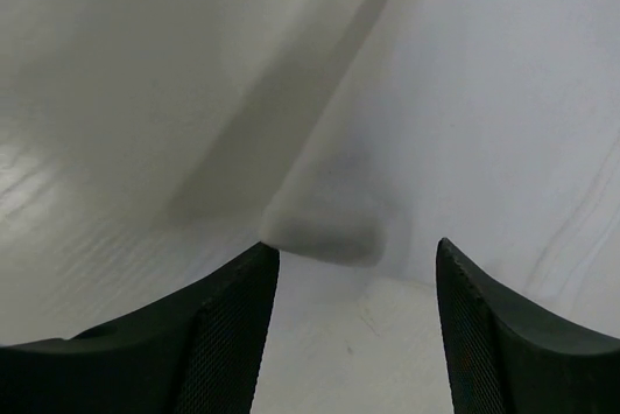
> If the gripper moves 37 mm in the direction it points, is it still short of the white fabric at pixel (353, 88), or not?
Yes.
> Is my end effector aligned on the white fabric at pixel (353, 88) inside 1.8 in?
Yes.
